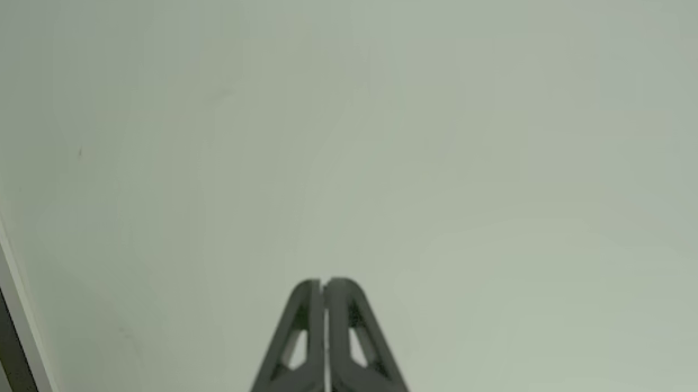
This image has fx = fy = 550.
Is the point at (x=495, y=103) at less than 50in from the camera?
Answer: Yes
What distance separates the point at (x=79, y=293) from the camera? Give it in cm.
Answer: 74.1cm
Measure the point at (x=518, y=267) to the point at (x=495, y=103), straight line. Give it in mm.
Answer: 229mm
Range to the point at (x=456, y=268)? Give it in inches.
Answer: 29.0in
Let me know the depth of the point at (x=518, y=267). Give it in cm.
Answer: 73.8cm
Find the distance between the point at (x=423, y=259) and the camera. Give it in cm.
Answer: 73.2cm
